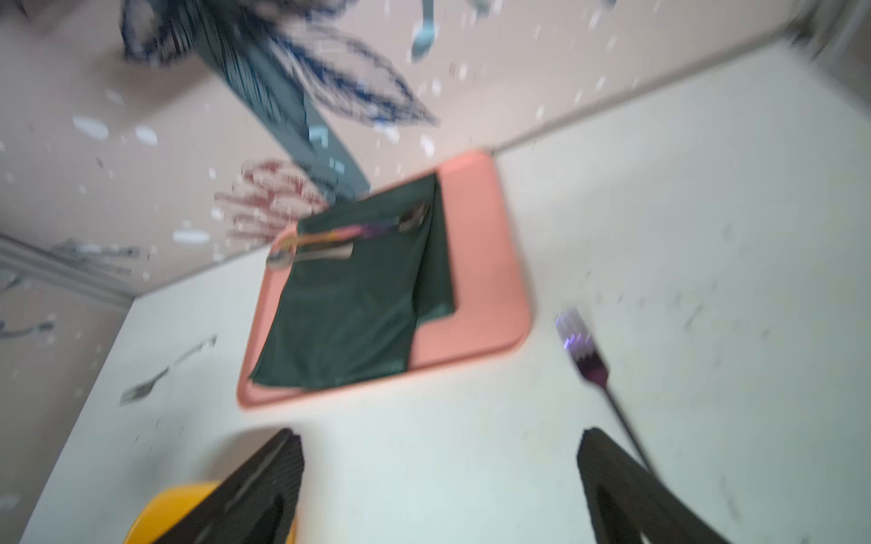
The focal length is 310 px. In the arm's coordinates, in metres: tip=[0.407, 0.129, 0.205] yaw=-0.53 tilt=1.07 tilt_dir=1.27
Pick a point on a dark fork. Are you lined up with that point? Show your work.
Dark fork: pixel (588, 362)
Going straight down, the gripper lands at: (525, 464)
Offset right in the image ≈ 0.064 m
Offset up in the image ≈ 0.071 m
Image right, in the arm's axes = (cos(yaw), sin(yaw)) = (cos(-0.53), sin(-0.53)) = (0.863, -0.506)
Image up, in the arm's axes = (-sin(yaw), cos(yaw)) = (0.506, 0.863)
Move = offset right × image right + offset up × image up = 0.064 × (0.863, -0.506) + 0.071 × (0.506, 0.863) = (0.091, 0.029) m
New position = tip + move = (0.407, 0.129) + (0.091, 0.029) = (0.498, 0.158) m
Length of the move = √(0.091² + 0.029²) = 0.096 m
Lined up (within 0.02 m)? 0.096 ≥ 0.02, so no
